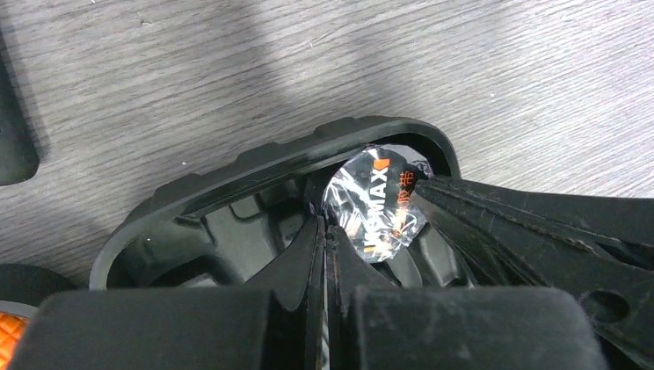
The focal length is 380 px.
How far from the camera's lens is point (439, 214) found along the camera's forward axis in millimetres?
146

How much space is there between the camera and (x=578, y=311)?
0.033m

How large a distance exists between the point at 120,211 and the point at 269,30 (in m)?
0.090

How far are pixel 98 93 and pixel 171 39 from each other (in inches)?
1.22

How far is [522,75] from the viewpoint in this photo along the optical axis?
187 millimetres

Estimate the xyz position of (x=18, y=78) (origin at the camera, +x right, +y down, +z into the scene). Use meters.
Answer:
(-0.098, -0.034, 0.121)

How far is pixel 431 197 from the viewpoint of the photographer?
5.75 inches

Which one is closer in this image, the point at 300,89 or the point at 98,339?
the point at 98,339

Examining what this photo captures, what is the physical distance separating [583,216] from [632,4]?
0.531 ft

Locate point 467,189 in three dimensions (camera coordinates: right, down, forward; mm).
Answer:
(50, 2, 135)

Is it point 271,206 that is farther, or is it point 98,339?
point 271,206

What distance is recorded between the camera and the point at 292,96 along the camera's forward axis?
15.3 centimetres

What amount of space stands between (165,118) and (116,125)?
17mm

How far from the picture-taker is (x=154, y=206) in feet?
0.420

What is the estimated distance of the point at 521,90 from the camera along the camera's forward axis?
19.0 centimetres

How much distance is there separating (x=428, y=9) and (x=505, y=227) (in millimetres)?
97

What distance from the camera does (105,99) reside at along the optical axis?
0.131m

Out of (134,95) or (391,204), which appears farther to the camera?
(391,204)

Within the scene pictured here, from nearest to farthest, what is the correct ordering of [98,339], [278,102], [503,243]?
[98,339], [503,243], [278,102]

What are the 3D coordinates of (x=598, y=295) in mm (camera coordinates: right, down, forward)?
(63, 26, 86)

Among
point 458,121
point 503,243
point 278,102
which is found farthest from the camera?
point 458,121

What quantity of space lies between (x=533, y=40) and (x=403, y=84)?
72mm

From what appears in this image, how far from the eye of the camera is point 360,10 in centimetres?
14.8
